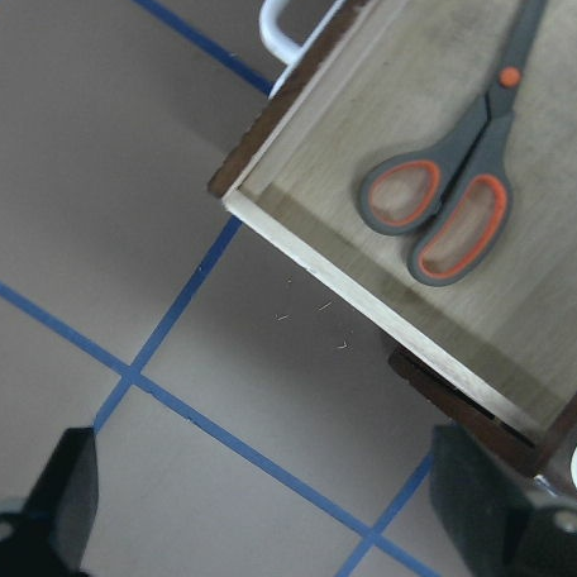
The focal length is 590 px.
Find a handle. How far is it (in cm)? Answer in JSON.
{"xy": [466, 229], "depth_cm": 34.0}
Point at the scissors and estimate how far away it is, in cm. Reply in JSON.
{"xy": [454, 181], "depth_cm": 33.8}
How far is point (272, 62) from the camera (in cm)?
44.0
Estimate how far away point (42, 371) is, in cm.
45.2
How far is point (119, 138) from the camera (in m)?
0.441
